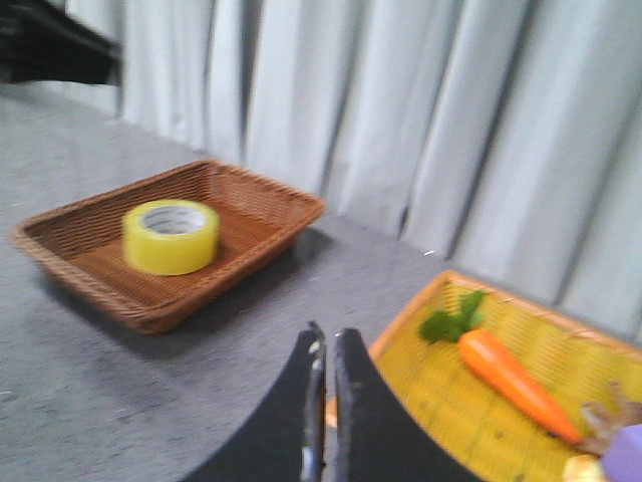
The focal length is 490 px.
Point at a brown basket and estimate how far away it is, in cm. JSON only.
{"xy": [72, 240], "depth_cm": 61.3}
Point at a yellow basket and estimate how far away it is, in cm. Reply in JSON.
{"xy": [574, 358], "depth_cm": 52.9}
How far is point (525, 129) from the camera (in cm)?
63.0
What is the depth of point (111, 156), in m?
0.90
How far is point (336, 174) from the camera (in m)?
0.82
